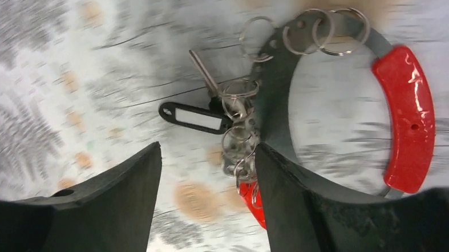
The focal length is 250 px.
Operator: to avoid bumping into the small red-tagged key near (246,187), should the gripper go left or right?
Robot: left
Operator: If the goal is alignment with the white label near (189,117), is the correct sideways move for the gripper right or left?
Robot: left
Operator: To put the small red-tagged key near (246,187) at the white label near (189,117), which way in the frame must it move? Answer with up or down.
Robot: up
